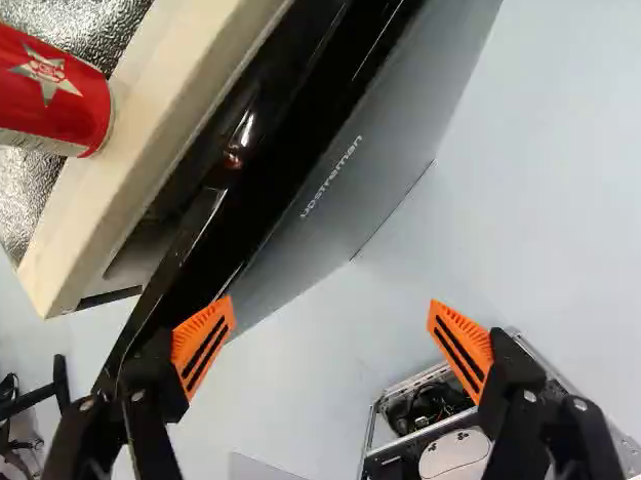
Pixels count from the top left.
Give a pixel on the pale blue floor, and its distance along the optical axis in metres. (570, 189), 0.701 metres
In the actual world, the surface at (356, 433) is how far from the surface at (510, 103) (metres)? 1.321 metres.
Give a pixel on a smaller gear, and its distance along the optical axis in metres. I can't find the smaller gear in this picture.
